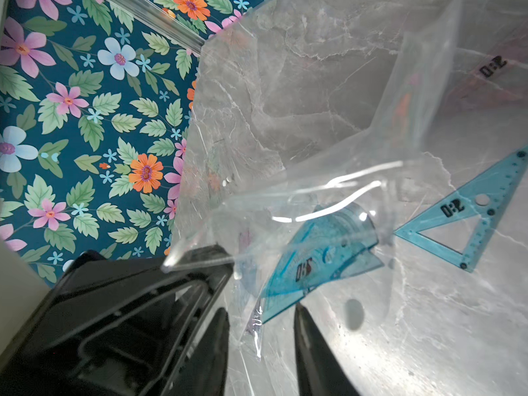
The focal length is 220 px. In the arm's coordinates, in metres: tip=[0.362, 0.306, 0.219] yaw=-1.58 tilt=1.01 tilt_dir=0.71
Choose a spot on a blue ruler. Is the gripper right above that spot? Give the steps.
Blue ruler: at (496, 183)
Spot straight below the gripper: (398, 278)
Error right in the image ≈ 0.084 m
Error up in the image ≈ 0.080 m
Image right, in the arm's axes = (cos(yaw), sin(yaw)) = (cos(-1.58), sin(-1.58)) = (-0.009, -1.000)
Image up, in the arm's axes = (-sin(yaw), cos(yaw)) = (1.000, -0.009)
Move = error right · image right + error up · image up = 0.084 · (-0.009, -1.000) + 0.080 · (1.000, -0.009) = (0.079, -0.085) m
New position = tip + move = (0.362, 0.306) + (0.079, -0.085) = (0.441, 0.221) m
Length of the move = √(0.079² + (-0.085)²) = 0.116 m
Lined up (within 0.02 m)? 0.116 ≥ 0.02, so no
